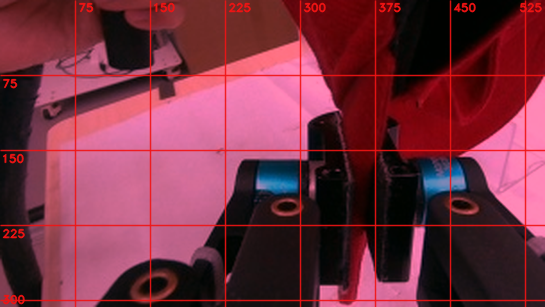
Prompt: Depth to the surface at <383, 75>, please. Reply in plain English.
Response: Along the camera's viewing axis, the surface at <383, 75> is 0.077 metres out.

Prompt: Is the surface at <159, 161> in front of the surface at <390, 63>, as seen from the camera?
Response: Nope.

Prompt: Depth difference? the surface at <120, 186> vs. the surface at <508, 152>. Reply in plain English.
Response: The surface at <120, 186> is more remote from the camera than the surface at <508, 152> by 0.104 metres.

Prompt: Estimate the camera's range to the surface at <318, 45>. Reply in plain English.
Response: The surface at <318, 45> is at a depth of 0.088 metres.

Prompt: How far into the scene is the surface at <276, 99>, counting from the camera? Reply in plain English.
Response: The distance from the camera to the surface at <276, 99> comes out to 0.440 metres.

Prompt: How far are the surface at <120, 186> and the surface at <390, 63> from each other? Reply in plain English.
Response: The Euclidean distance from the surface at <120, 186> to the surface at <390, 63> measures 0.338 metres.

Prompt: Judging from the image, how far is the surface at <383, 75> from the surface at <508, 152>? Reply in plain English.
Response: In the real scene, the surface at <383, 75> and the surface at <508, 152> are separated by 0.240 metres, point to point.

